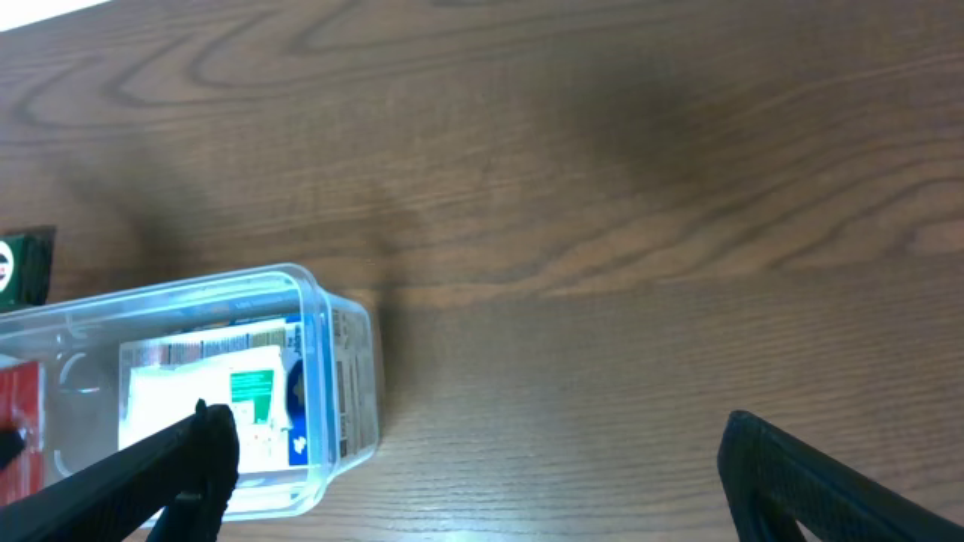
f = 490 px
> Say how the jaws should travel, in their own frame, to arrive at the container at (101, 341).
Left by 27.7cm, down by 12.4cm, forward by 22.7cm
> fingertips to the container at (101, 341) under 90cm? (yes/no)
Yes
